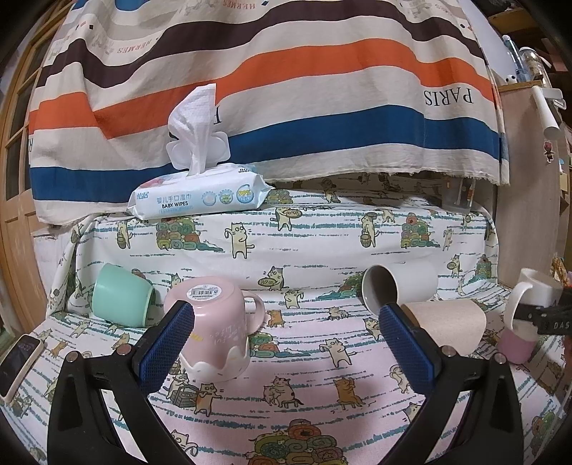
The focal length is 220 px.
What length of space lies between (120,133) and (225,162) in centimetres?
21.1

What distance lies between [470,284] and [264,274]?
1.625 ft

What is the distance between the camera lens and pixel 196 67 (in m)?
0.278

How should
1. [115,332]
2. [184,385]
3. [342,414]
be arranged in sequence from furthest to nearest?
[115,332]
[184,385]
[342,414]

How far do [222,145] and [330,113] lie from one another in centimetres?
19.0

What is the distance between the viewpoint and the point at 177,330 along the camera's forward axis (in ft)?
0.292

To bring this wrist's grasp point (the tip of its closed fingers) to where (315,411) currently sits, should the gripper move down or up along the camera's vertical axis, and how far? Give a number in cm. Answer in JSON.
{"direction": "down", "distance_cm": 12.4}

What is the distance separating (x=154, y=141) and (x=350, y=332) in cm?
44.4

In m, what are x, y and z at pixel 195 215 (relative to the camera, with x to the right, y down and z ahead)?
(-0.133, -0.035, 0.303)

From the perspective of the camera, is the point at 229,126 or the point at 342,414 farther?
the point at 229,126

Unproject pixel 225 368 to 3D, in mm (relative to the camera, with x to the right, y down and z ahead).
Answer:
(-60, 129, 187)

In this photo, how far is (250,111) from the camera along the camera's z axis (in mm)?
332

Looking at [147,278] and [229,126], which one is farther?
[229,126]

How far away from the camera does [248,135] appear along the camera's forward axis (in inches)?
13.89

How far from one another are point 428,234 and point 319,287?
0.750 ft

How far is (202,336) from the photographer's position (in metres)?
0.172

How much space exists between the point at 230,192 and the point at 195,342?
0.198 meters

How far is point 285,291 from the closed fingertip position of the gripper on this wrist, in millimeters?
223

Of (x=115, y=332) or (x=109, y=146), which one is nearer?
(x=115, y=332)

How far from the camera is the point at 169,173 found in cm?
34.9

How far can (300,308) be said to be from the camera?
1.088ft

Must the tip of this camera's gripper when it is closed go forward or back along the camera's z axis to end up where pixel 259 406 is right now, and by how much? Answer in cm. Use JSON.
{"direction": "forward", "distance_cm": 3.0}

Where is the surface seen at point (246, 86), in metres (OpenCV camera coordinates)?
(-0.067, -0.263, 0.309)

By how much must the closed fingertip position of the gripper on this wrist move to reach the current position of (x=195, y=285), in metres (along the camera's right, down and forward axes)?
(-0.093, 0.014, 0.081)

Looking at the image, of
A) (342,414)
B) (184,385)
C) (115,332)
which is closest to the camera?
(342,414)

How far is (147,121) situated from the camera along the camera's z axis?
0.933ft

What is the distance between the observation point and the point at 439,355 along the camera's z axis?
0.059m
